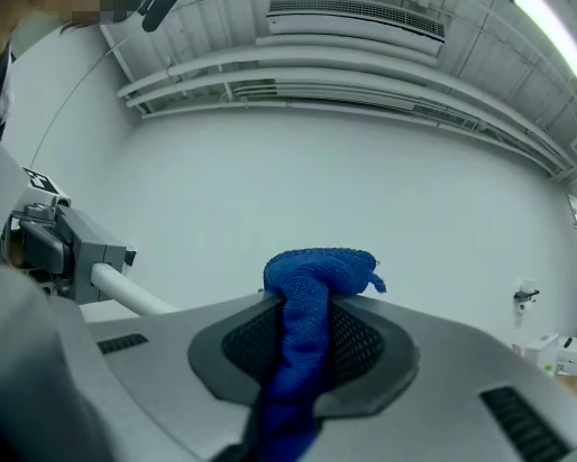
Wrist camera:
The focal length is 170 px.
depth order the point at [312, 128] vs the point at [394, 192] - farther:
The point at [312, 128].
depth to the point at [414, 110]:
42 inches.
depth reading for the point at [372, 91]:
39 inches.
